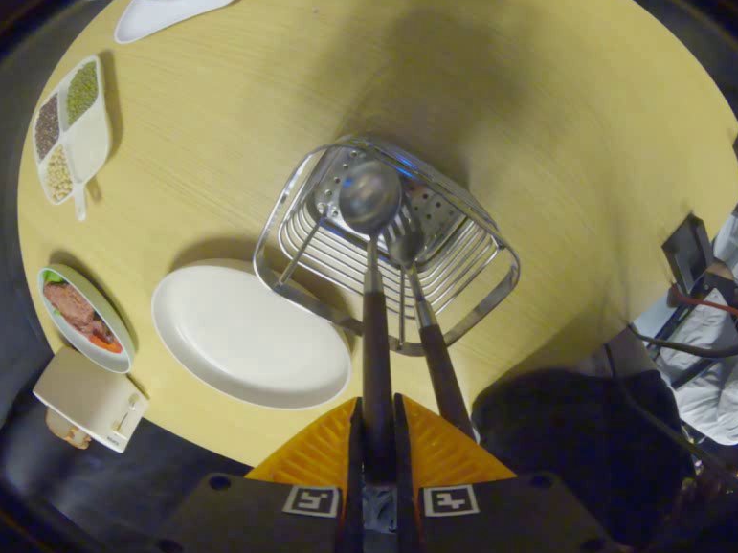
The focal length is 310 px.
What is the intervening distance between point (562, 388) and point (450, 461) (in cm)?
30.0

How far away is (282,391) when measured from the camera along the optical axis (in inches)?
12.67

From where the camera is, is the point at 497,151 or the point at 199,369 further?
the point at 199,369

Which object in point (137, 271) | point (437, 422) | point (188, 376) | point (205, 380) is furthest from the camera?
point (188, 376)

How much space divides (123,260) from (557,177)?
414mm

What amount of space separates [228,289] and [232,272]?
1.68 inches

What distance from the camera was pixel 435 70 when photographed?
16.1 cm

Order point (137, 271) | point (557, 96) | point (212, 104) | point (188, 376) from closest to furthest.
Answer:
1. point (557, 96)
2. point (212, 104)
3. point (137, 271)
4. point (188, 376)

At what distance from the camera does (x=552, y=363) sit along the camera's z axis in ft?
0.974

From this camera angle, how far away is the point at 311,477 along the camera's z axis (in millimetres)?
76

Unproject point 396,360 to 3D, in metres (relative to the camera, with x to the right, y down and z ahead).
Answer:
(0.028, 0.098, 0.309)

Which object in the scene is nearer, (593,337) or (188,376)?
(593,337)

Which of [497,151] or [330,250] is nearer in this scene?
[497,151]

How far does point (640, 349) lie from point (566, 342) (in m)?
0.169

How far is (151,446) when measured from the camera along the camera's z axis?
0.584 m

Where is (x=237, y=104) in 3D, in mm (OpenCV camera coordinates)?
(-97, -143, 181)

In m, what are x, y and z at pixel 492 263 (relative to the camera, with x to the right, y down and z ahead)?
(0.098, -0.012, 0.236)

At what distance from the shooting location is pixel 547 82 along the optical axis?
0.152 metres

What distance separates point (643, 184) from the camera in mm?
179

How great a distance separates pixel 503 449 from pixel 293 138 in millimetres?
385

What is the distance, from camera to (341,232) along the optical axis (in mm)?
230

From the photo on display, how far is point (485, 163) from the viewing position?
0.194m

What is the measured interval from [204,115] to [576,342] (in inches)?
16.76
